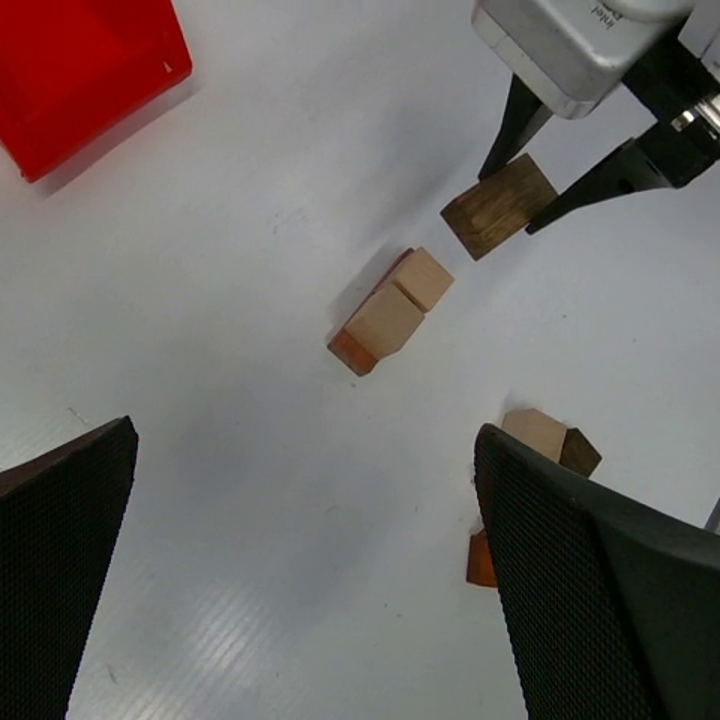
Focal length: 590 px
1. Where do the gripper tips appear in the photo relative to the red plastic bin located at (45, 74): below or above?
below
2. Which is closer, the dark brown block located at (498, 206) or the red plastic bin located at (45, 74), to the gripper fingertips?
dark brown block
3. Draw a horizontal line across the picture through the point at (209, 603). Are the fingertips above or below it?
above
